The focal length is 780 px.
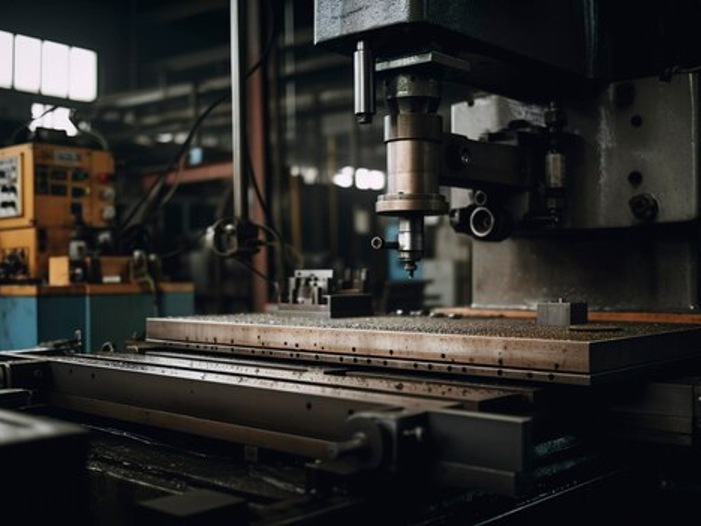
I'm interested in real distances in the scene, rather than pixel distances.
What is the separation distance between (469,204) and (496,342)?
681 millimetres

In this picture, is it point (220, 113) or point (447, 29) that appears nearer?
point (447, 29)

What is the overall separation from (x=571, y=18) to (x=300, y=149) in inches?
286

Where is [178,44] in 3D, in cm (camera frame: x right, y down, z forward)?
(-192, -245, 871)

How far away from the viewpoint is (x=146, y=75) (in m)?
8.50

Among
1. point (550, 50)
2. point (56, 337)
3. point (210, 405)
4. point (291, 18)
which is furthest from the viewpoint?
point (291, 18)

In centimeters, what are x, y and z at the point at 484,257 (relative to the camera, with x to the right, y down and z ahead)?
(32, -1, 185)

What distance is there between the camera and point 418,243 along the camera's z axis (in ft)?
4.19

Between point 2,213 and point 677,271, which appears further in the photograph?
point 2,213

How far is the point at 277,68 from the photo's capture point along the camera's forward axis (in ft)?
12.5

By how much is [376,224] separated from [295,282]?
5.75 m

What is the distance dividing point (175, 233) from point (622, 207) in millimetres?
4076

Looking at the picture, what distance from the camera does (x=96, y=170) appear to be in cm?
359

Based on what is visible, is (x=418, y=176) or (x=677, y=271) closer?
(x=418, y=176)

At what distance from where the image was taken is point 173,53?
867cm

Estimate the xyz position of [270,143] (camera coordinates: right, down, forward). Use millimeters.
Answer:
(-353, -527, 3428)

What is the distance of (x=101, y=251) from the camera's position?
3390 millimetres

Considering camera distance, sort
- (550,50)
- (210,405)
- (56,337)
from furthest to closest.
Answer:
(56,337) → (550,50) → (210,405)

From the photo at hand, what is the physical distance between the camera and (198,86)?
6289 millimetres

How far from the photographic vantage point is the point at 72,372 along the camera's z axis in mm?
1231

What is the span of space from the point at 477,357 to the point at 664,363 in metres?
0.27

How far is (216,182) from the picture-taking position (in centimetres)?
505

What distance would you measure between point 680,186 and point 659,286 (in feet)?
0.74
